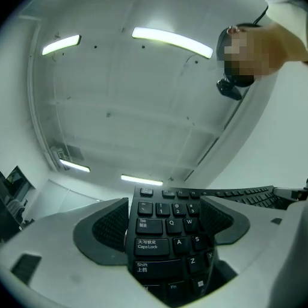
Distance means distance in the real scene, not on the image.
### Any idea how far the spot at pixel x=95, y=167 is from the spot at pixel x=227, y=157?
13.8 feet

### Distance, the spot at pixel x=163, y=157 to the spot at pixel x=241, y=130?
7.3 feet

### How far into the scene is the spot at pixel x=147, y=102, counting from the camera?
6.1 feet

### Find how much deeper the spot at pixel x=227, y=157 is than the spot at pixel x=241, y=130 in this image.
1.0 feet

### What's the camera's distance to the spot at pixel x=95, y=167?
10.4 feet

